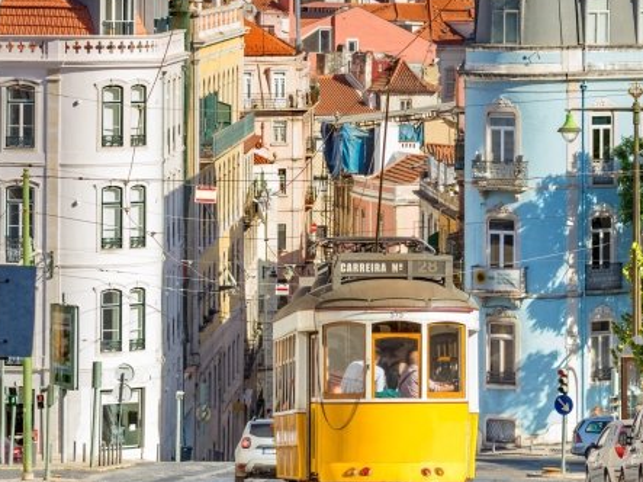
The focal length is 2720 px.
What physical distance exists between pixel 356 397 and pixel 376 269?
1756 millimetres

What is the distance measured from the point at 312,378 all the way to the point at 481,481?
24.6 metres

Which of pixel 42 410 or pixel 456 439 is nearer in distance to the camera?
pixel 456 439

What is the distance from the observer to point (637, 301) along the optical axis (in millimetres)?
62515

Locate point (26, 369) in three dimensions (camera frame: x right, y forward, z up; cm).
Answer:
(-726, 6743, -317)

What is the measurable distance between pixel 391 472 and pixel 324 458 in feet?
2.60

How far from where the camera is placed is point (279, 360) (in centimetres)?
3457

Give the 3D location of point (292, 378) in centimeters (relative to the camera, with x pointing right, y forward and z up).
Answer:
(-35, 3288, -165)

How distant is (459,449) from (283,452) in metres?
3.63

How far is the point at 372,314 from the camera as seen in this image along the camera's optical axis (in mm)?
30741

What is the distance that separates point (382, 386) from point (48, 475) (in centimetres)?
3129

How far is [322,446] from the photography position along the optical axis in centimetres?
3116

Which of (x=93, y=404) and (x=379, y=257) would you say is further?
(x=93, y=404)

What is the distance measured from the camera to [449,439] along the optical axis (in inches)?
1219

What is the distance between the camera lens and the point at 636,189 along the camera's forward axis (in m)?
61.8

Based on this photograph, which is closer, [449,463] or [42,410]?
[449,463]

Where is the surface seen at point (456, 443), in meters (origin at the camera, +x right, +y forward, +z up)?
(1.54, 31.05, -2.31)

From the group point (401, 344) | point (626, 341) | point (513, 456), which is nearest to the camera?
point (401, 344)

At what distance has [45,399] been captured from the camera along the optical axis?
2696 inches

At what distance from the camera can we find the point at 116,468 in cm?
7574

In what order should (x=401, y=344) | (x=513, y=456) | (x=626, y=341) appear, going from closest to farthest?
(x=401, y=344), (x=626, y=341), (x=513, y=456)

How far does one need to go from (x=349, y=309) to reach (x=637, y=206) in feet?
99.4

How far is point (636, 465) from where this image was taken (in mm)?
41778
